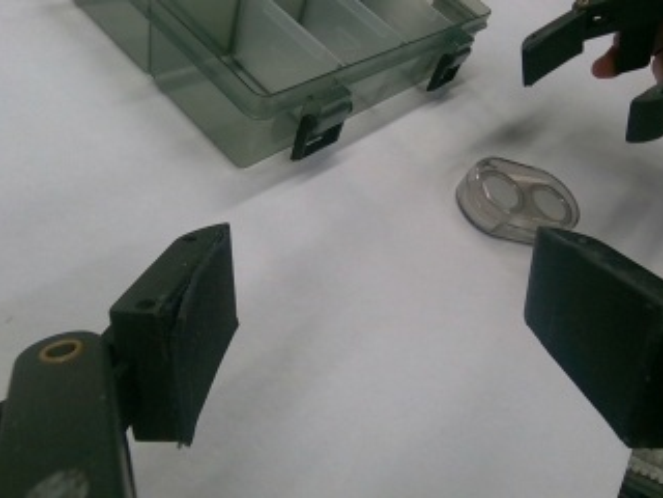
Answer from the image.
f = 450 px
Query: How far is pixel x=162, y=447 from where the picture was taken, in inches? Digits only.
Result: 5.1
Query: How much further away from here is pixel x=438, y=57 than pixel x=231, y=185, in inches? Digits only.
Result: 2.6
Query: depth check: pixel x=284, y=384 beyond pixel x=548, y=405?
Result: no
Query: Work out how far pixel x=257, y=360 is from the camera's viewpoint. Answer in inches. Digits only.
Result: 6.0
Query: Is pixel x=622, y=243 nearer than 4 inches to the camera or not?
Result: no
